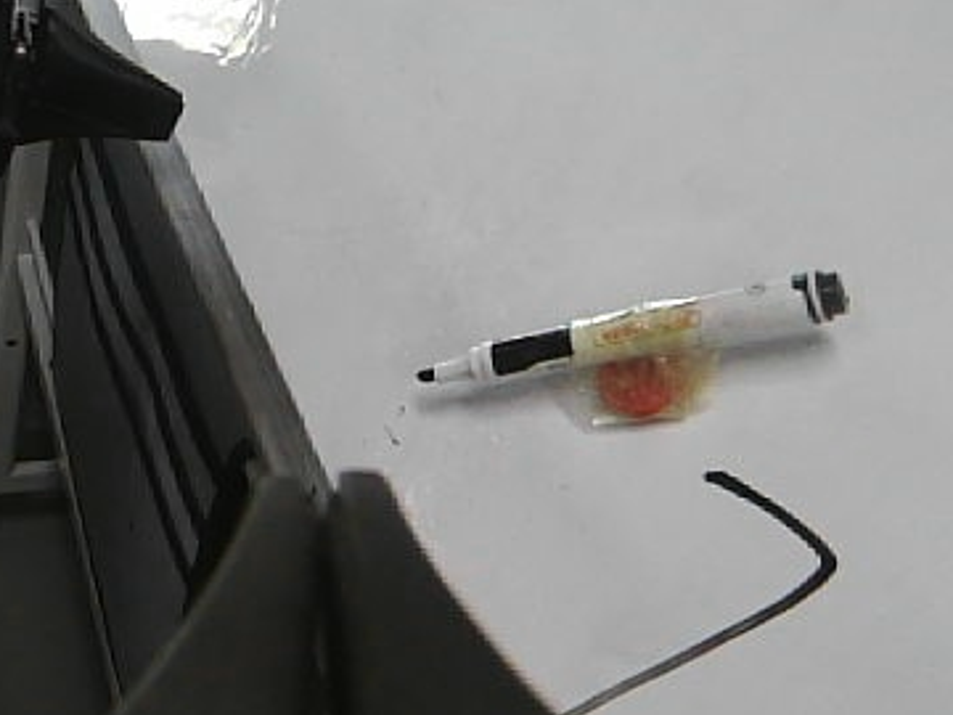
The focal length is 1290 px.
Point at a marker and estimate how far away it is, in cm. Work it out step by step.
Position in the image: (763, 311)
Edges: (418, 376), (845, 295)
Span in pixels = √((845 − 418)² + (376 − 295)²) = 435 px
Physical span ≈ 13.8 cm
Distance = focal length × physical span / span in pixels = 1290 × 13.8 / 435 = 40.9 cm
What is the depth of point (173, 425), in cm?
65.7
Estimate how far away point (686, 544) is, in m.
0.375
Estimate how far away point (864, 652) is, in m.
0.335
